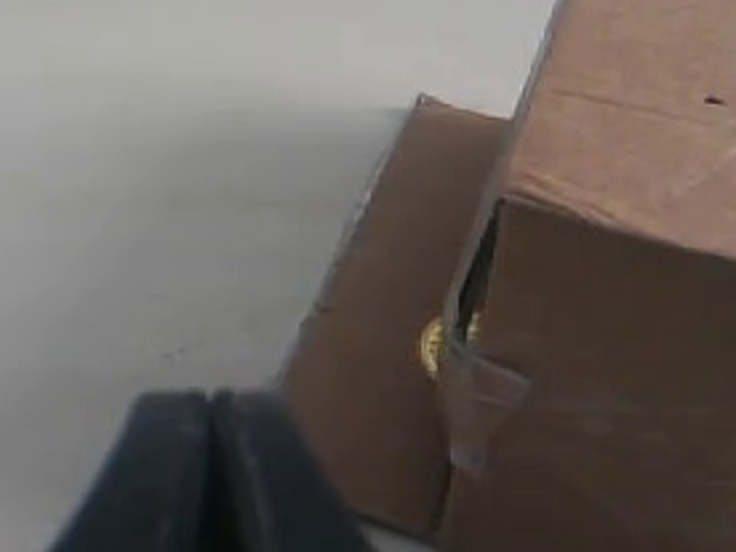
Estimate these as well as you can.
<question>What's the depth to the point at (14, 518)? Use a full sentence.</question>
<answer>Relative to the camera, the point at (14, 518) sits at a depth of 331 mm.</answer>
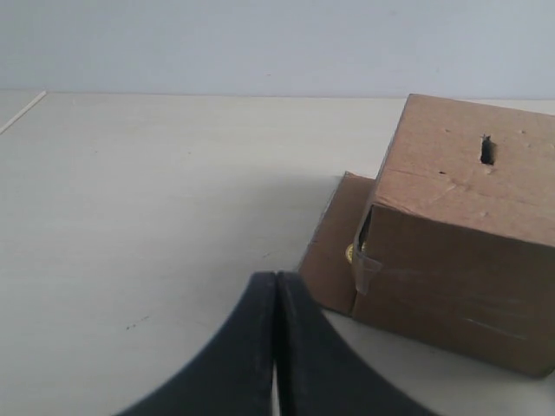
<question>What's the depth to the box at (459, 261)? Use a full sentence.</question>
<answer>Relative to the camera, the box at (459, 261) sits at a depth of 261 mm.</answer>
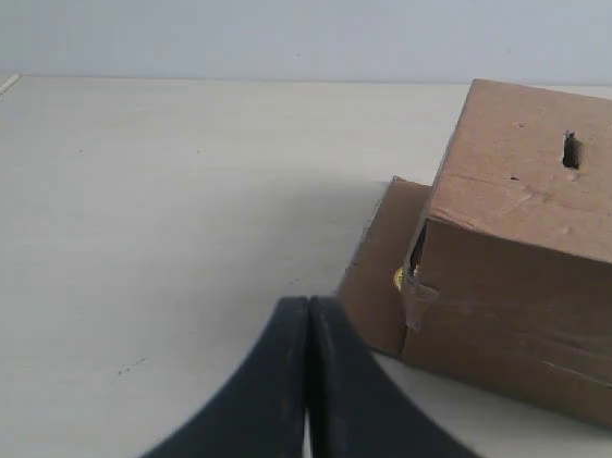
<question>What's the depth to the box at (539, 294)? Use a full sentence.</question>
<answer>Relative to the camera, the box at (539, 294) sits at a depth of 264 mm.</answer>
